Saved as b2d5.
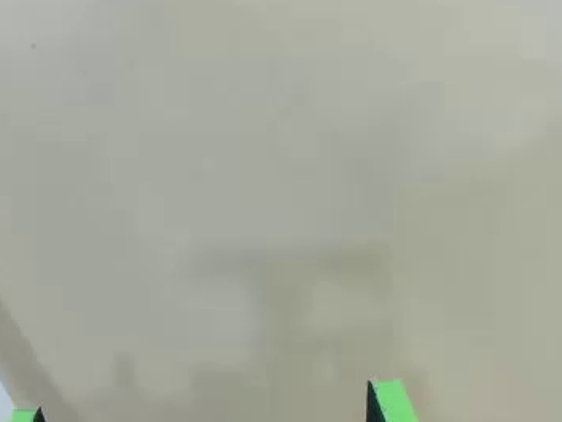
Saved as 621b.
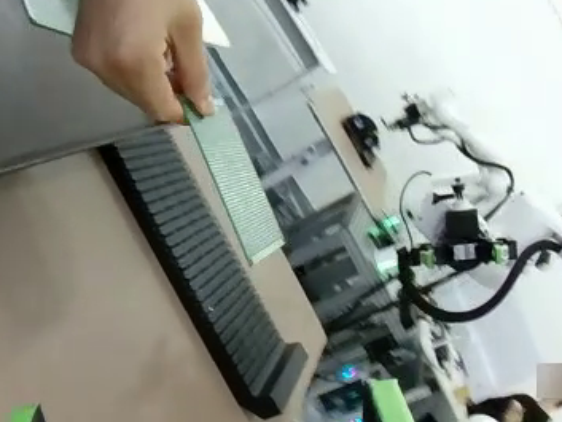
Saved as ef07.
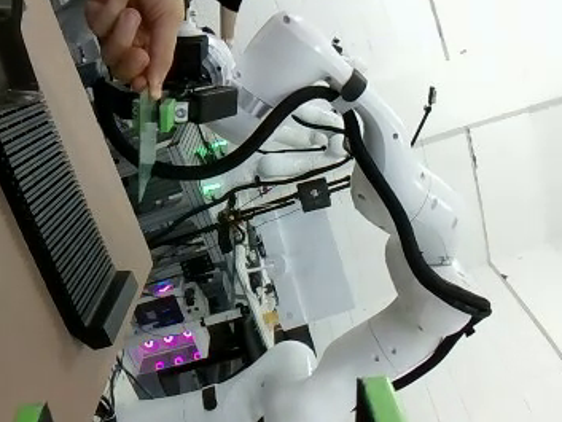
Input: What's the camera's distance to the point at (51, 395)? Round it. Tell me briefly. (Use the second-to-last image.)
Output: It's 0.44 m away.
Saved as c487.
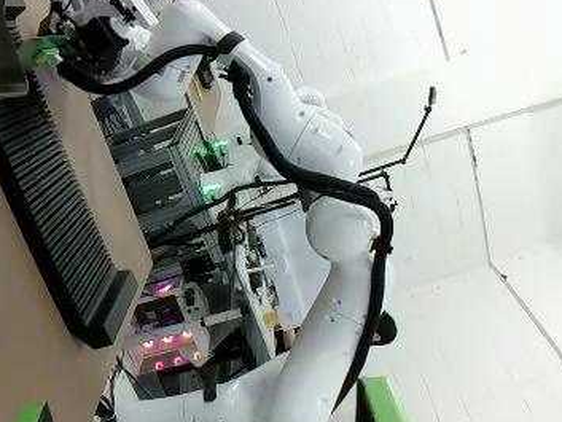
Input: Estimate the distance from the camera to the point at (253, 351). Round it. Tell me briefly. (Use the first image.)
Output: It's about 0.24 m away.
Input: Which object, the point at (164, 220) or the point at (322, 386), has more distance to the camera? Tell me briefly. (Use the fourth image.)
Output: The point at (164, 220) is farther.
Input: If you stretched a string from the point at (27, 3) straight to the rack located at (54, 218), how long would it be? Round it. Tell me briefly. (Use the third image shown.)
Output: The distance is about 0.38 m.
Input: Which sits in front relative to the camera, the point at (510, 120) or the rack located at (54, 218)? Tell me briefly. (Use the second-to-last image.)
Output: The rack located at (54, 218) is closest.
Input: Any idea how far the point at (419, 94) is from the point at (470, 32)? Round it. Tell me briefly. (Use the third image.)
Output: Somewhere around 0.63 m.
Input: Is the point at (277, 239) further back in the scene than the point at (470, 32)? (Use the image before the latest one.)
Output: No
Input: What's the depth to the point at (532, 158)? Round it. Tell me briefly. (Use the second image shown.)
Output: 4.00 m, roughly.
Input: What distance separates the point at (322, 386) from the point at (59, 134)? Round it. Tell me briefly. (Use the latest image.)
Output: ~0.58 m
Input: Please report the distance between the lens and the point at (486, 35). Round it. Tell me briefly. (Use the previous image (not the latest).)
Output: Estimated at 4.09 m.
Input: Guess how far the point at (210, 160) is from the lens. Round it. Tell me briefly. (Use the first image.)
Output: It's about 0.26 m away.
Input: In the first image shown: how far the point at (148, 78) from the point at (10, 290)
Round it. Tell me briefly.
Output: roughly 0.12 m
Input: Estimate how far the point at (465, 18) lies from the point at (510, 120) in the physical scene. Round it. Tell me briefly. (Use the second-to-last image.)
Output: Just about 0.89 m.
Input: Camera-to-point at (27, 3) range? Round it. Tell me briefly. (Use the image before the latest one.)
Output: Depth: 0.82 m.
